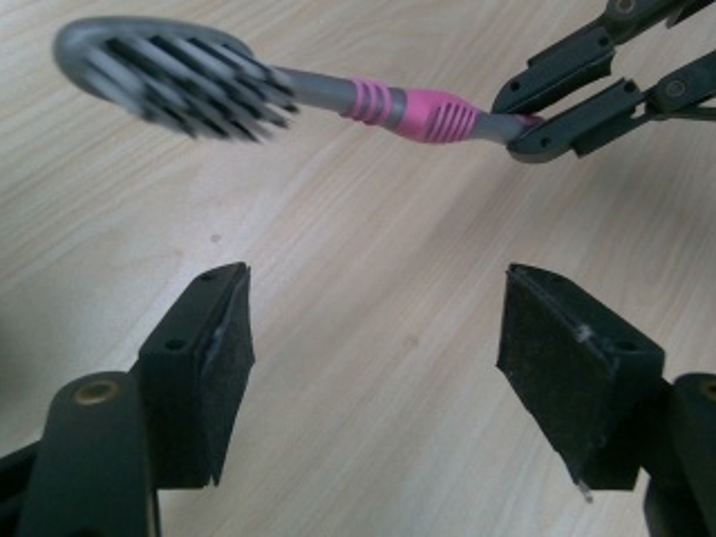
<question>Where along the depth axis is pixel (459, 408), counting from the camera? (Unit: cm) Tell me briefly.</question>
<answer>The distance from the camera to pixel (459, 408) is 19.0 cm.</answer>
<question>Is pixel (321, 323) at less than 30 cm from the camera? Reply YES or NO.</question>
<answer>YES.</answer>
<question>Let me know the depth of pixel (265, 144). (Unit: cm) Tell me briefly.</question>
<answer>From the lens, pixel (265, 144) is about 20.3 cm away.</answer>
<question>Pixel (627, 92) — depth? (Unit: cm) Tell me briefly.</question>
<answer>The camera's distance to pixel (627, 92) comes out to 15.2 cm.</answer>
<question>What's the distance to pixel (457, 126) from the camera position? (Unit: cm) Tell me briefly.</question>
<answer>Pixel (457, 126) has a depth from the camera of 12.4 cm.</answer>
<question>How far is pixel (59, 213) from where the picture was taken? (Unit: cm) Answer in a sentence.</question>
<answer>In this image, the depth of pixel (59, 213) is roughly 16.4 cm.</answer>
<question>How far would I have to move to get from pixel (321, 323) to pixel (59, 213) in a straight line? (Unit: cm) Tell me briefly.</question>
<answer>The distance of pixel (321, 323) from pixel (59, 213) is about 10.1 cm.</answer>
